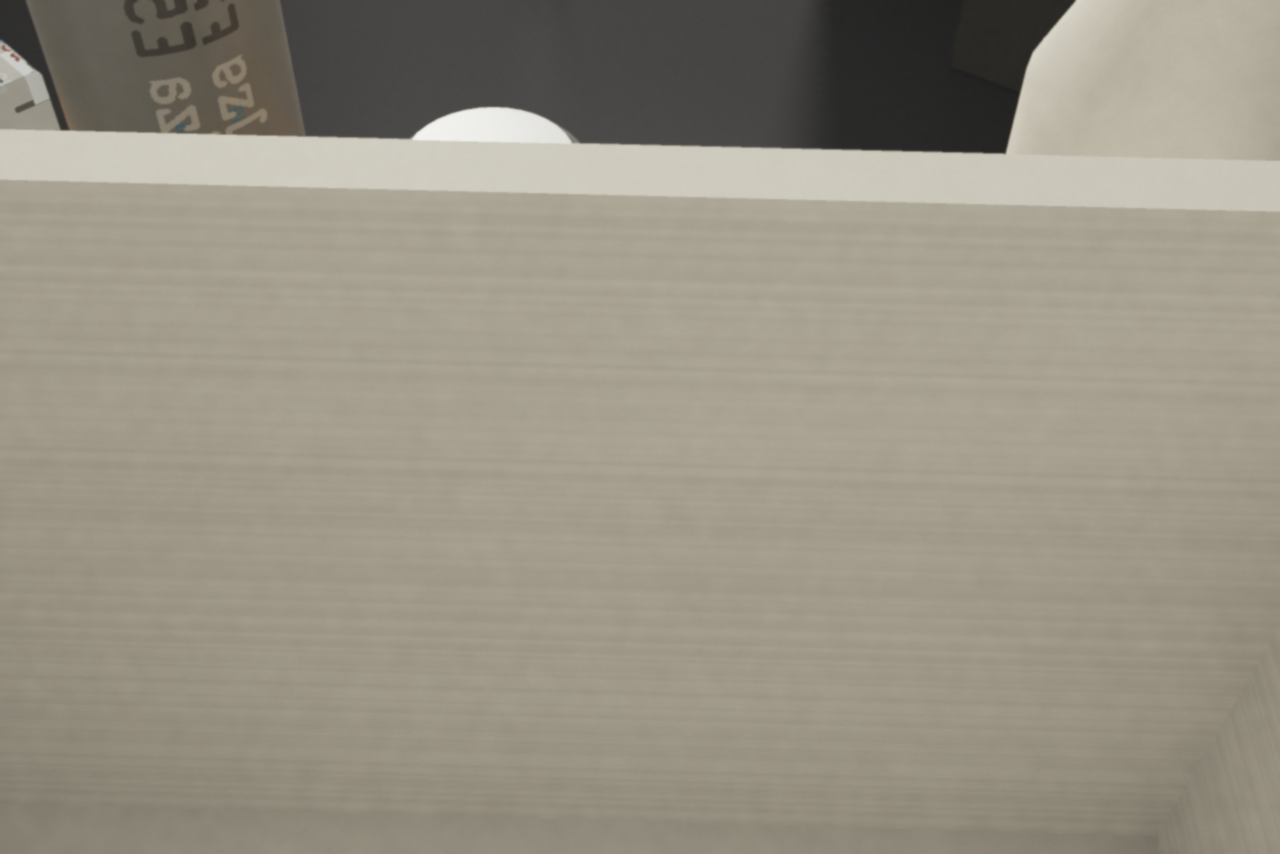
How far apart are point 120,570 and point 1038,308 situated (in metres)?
0.20

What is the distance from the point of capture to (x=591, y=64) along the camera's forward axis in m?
2.00

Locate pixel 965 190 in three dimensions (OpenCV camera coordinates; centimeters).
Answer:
(5.4, -3.9, 24.2)

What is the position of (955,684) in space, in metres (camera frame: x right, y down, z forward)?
(0.074, 0.061, 0.347)

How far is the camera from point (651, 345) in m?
0.27

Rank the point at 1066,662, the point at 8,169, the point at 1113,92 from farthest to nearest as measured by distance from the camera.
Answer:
the point at 1066,662 → the point at 1113,92 → the point at 8,169

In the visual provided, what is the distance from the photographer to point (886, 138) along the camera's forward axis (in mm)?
1902

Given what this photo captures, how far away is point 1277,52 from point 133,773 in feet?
1.05

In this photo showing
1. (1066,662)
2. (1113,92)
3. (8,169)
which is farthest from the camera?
(1066,662)

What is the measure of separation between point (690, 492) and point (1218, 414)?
0.333 feet

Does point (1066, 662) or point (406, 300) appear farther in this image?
point (1066, 662)

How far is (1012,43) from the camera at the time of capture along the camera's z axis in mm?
1930

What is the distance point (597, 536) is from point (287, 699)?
0.335 ft

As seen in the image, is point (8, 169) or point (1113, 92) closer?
point (8, 169)

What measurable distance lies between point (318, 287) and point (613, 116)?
171.3 cm

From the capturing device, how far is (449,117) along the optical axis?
39.6 centimetres

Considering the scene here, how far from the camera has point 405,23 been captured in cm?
206.6

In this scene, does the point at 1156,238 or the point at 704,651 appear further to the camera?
the point at 704,651

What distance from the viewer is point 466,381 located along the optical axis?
27.4cm

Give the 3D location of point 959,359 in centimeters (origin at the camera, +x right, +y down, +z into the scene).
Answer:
(5.8, -1.2, 26.6)

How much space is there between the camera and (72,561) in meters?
0.32

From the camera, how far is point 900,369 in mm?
269

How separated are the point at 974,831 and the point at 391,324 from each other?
0.23m
